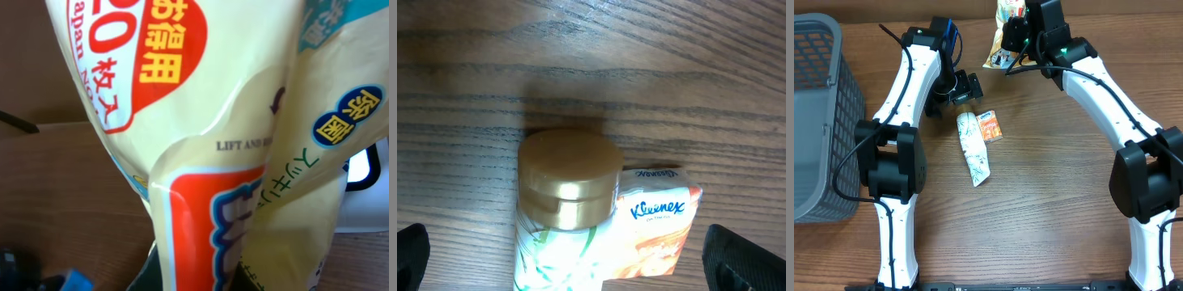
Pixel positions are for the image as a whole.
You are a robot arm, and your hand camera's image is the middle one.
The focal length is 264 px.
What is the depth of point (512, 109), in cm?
13.2
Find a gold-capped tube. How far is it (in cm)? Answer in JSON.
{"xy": [568, 174], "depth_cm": 10.5}
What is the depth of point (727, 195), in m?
0.184
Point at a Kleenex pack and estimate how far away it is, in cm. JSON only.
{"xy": [653, 226], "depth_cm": 14.7}
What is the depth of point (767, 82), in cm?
14.3
